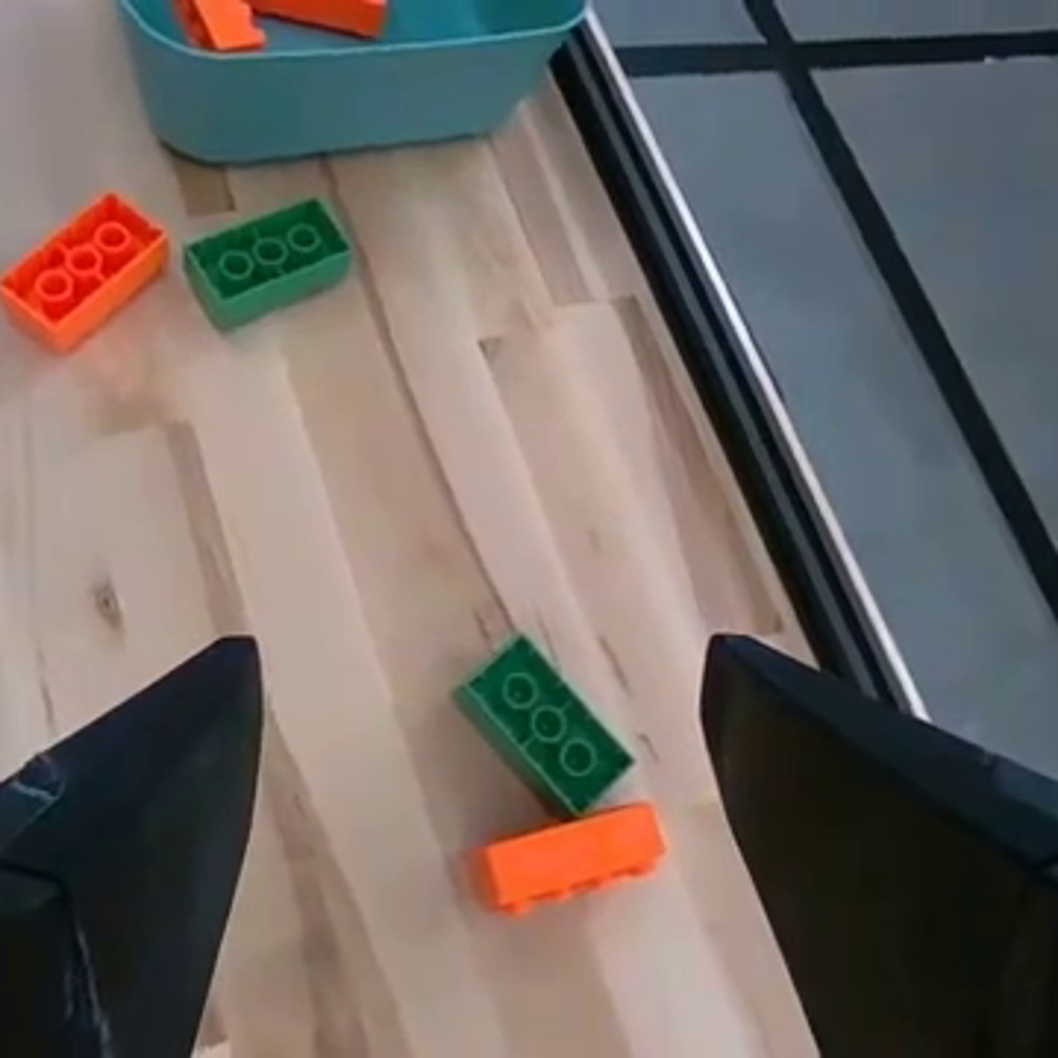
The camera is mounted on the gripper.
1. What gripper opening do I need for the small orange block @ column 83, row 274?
1.5 in
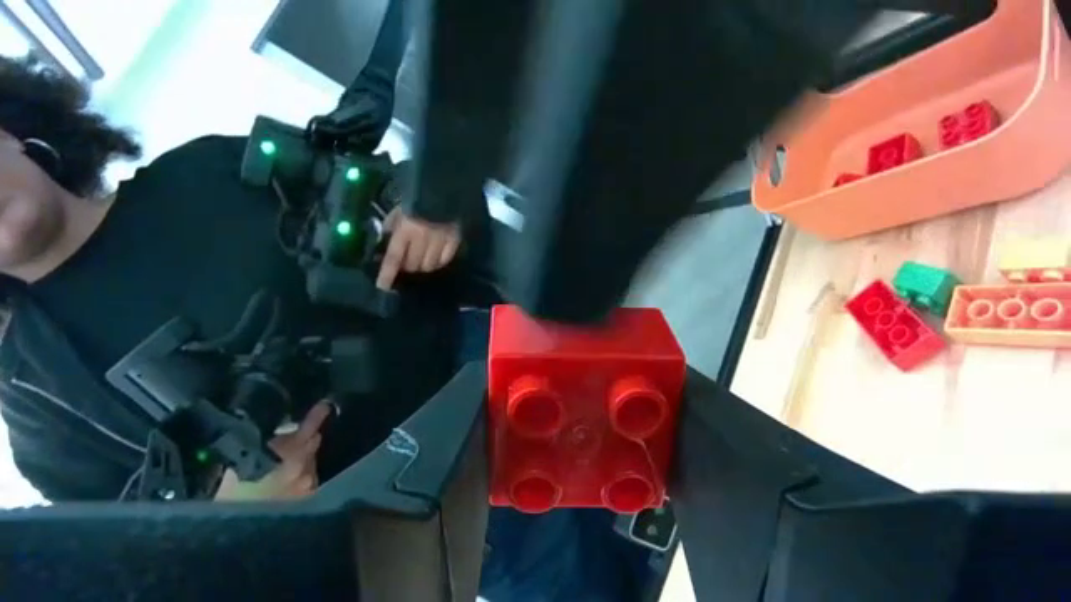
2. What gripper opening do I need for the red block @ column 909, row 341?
1.2 in
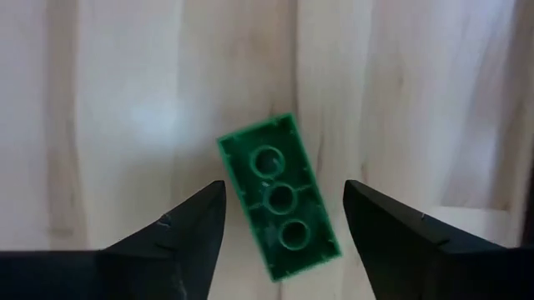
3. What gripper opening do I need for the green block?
1.2 in
